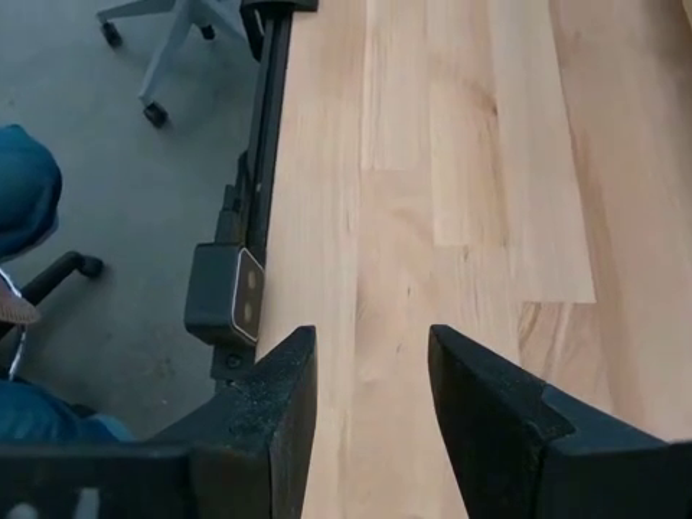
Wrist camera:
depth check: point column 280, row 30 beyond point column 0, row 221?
nope

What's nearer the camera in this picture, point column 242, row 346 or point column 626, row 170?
point column 242, row 346

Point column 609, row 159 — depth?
303 mm

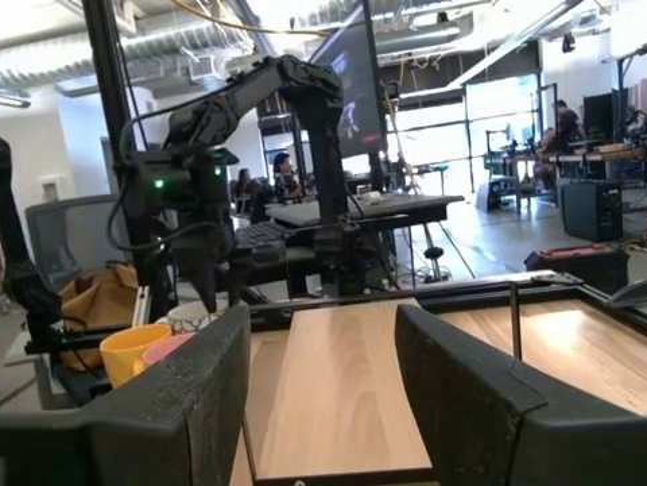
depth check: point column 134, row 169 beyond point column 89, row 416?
yep

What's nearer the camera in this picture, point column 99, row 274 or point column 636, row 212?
point column 99, row 274

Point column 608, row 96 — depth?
4505 mm

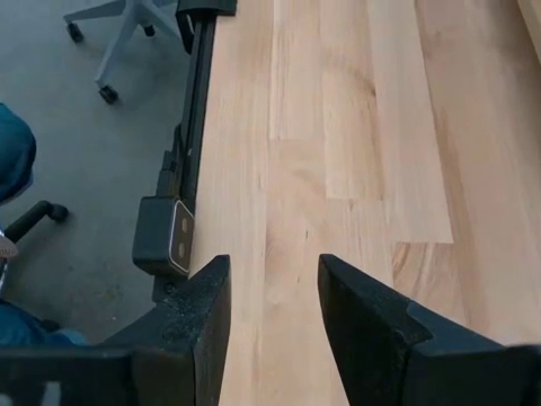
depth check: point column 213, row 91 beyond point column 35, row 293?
nope

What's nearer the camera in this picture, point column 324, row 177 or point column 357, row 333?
point column 357, row 333

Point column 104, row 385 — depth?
34 mm

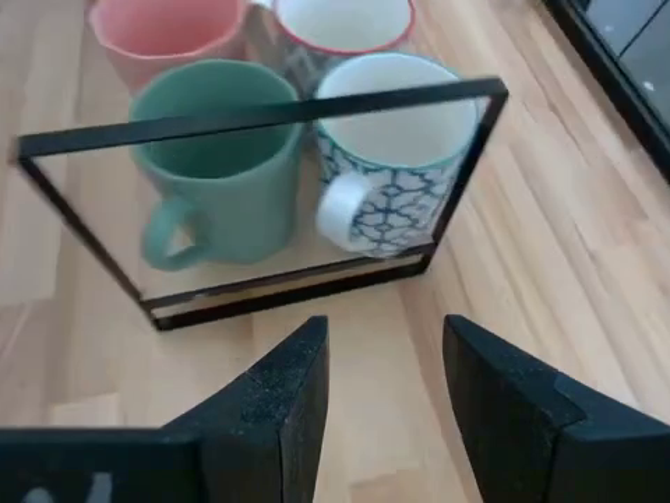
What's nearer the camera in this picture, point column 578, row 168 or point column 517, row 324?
point column 517, row 324

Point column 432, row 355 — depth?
321 mm

